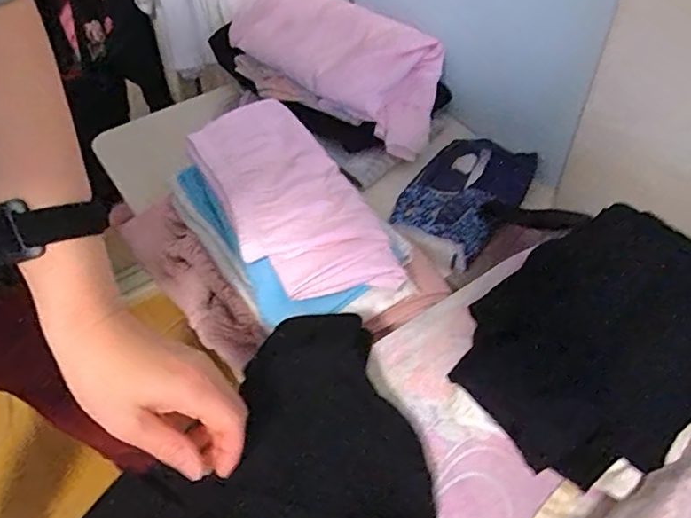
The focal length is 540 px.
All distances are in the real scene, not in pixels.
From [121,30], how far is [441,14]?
0.611m

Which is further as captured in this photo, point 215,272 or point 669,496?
point 215,272

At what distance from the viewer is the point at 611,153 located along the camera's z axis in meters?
0.587

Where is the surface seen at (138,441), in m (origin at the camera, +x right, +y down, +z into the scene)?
(-0.127, 0.113, 0.346)

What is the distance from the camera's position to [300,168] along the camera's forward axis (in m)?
0.615

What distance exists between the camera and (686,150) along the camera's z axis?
49.8 centimetres

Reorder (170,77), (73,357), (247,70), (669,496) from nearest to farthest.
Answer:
(669,496), (73,357), (247,70), (170,77)

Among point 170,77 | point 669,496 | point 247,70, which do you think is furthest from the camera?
point 170,77

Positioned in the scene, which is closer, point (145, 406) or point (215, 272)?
point (145, 406)

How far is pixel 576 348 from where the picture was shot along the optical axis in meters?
0.396

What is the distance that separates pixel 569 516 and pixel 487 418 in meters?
0.082

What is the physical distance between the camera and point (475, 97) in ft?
2.464

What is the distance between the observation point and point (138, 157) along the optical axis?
0.928m

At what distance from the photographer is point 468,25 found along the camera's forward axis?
690 mm

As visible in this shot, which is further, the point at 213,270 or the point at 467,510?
the point at 213,270

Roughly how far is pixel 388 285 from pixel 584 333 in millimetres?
196

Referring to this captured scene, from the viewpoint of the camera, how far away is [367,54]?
2.309 feet

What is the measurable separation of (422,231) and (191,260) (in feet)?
0.841

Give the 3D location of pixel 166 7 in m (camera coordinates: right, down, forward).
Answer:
(-0.261, -0.369, 0.824)

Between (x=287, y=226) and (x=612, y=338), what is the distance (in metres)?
0.317

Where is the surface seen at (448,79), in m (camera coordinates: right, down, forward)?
(0.149, -0.259, 0.771)

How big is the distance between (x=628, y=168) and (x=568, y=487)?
1.202 feet

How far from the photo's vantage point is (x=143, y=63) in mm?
1035
